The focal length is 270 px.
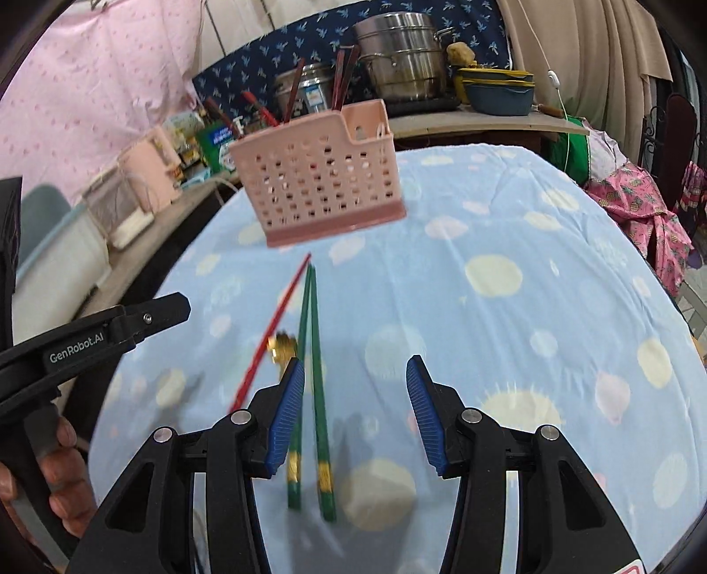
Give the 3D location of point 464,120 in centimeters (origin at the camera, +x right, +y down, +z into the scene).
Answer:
(28.6, -46.4, 56.9)

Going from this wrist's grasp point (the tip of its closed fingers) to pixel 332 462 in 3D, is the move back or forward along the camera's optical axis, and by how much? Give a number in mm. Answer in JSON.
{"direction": "forward", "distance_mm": 23}

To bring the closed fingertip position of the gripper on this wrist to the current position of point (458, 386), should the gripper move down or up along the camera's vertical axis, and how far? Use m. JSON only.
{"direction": "down", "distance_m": 0.023}

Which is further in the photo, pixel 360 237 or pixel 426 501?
pixel 360 237

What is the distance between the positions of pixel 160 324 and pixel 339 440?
0.13 m

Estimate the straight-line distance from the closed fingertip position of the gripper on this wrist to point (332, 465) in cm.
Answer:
7.6

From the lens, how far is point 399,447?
5.90 inches

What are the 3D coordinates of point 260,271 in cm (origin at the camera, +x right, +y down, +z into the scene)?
(-11.3, -3.0, 31.3)

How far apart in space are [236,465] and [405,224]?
295mm

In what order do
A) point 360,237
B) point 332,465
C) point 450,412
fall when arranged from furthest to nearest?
point 360,237, point 332,465, point 450,412

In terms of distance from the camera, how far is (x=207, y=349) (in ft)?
0.82

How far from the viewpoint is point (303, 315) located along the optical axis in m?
0.25

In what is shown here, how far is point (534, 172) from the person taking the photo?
13.57 inches

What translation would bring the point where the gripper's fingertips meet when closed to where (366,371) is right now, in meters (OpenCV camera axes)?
(0.007, 0.018, 0.064)

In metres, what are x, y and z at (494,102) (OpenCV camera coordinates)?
(0.389, -0.543, 0.548)

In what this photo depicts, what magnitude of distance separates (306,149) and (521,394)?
29.4 cm

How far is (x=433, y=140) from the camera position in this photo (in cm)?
59.9

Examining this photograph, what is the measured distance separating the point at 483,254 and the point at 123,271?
59.1 cm

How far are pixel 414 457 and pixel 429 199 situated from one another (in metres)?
0.30

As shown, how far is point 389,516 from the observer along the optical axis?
0.393ft

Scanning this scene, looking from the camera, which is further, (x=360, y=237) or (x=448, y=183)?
(x=448, y=183)

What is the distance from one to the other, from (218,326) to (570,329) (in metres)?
0.33

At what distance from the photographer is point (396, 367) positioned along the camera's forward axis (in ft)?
0.62

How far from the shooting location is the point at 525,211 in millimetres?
275

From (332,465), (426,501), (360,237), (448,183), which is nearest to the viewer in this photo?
(426,501)

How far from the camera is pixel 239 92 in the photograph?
3.091ft
